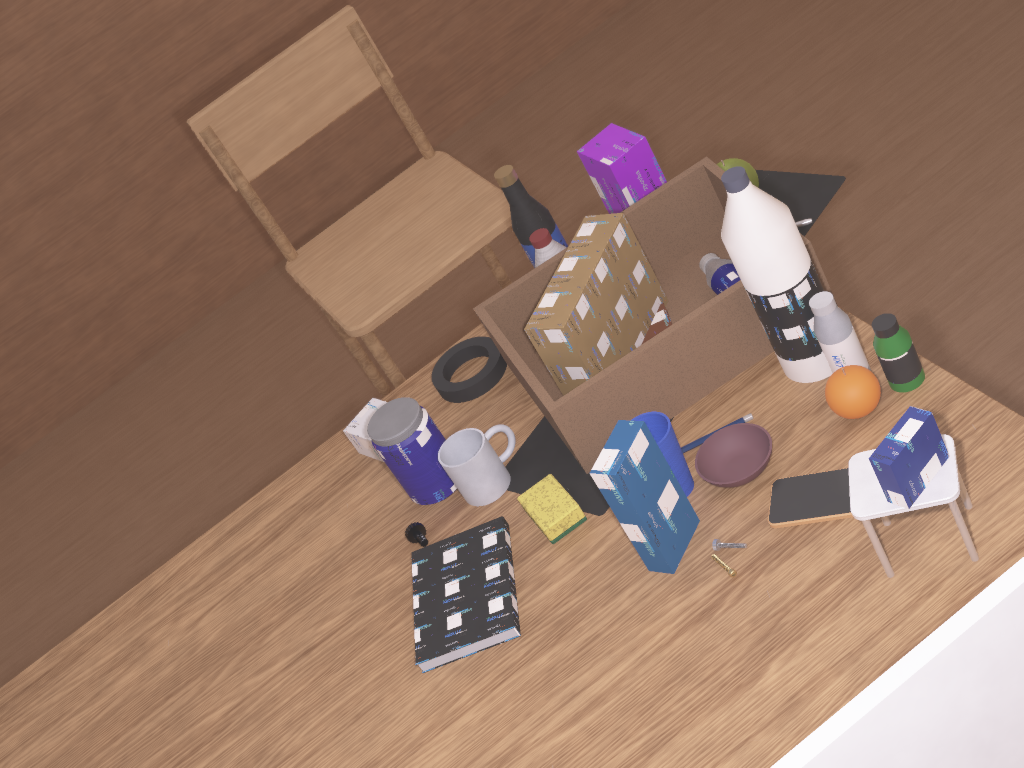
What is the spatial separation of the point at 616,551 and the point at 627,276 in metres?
0.415

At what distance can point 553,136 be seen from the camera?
428.0cm

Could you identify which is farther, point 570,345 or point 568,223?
point 568,223

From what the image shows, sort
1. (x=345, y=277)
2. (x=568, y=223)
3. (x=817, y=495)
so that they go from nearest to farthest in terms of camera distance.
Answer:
(x=817, y=495)
(x=345, y=277)
(x=568, y=223)

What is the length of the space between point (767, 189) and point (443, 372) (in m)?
0.554

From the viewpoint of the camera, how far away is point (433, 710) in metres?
1.911

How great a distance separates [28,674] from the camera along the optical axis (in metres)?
2.316

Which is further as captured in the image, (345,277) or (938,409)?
(345,277)

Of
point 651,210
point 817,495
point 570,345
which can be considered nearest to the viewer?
point 817,495

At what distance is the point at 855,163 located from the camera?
11.823 ft

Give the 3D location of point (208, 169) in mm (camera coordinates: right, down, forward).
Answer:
(-812, -574, 4243)

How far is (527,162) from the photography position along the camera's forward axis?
424.3 cm

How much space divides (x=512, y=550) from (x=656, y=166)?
25.48 inches

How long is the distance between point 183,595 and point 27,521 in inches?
76.48

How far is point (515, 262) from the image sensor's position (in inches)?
154.63

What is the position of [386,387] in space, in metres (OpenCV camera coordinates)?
(-0.293, 0.008, 3.707)

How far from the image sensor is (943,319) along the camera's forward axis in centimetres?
311.9

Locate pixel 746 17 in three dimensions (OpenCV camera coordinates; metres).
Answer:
(0.632, -0.988, 4.278)

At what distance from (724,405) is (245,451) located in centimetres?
202.2

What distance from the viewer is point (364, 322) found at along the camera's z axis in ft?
10.368

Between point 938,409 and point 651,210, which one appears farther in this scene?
point 651,210

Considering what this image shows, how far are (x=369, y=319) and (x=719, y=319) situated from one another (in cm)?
124.8

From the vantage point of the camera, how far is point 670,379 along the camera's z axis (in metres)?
2.062
